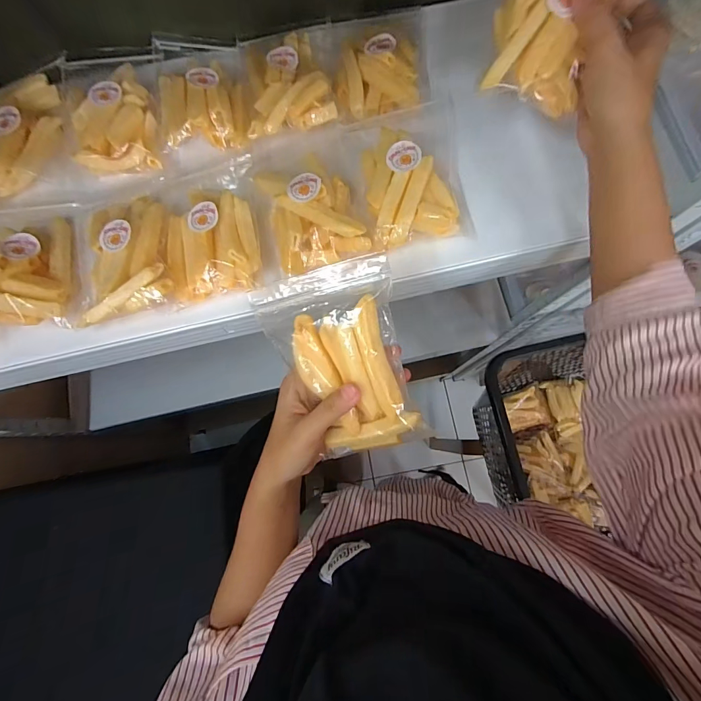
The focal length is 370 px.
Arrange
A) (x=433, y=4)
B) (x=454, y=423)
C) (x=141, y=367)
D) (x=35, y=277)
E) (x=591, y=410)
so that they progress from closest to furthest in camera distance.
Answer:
(x=591, y=410) < (x=35, y=277) < (x=433, y=4) < (x=141, y=367) < (x=454, y=423)

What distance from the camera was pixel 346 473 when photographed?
1245 mm

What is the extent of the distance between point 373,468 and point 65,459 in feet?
2.769

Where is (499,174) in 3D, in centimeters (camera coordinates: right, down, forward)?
(14.3, -16.9, 36.0)

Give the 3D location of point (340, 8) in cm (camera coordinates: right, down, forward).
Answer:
(-1.0, -35.3, 38.6)

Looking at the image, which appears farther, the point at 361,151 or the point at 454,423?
the point at 454,423

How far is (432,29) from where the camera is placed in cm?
38.5

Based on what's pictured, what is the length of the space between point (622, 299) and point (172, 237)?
36.9cm

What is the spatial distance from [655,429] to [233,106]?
0.444 metres

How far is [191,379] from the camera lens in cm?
96.8

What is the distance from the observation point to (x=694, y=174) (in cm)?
34.3

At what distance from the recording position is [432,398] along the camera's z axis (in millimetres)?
1290

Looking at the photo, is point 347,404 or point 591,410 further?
point 591,410

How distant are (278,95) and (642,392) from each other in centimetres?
38.7

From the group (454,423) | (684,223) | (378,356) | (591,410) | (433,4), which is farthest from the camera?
(454,423)

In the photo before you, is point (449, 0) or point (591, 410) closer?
point (591, 410)

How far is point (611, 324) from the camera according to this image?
28.2cm

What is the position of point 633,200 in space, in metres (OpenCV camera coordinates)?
(0.200, -0.106, 0.264)

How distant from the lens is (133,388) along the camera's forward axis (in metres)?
0.851

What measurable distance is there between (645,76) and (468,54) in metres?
0.185

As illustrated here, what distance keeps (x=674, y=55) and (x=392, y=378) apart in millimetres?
425

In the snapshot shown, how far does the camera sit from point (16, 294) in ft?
1.014

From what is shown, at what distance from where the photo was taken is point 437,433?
1275mm
